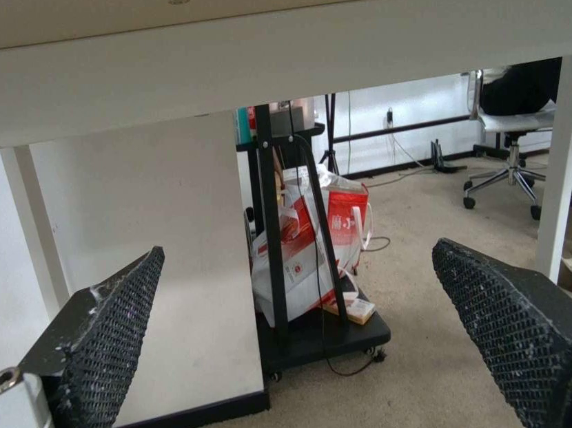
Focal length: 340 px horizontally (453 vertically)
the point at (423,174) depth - 3.0 metres.
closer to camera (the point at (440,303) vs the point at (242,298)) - The point at (242,298).
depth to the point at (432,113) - 3.2 metres.
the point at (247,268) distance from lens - 0.9 metres.
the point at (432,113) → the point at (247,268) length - 2.8 metres.
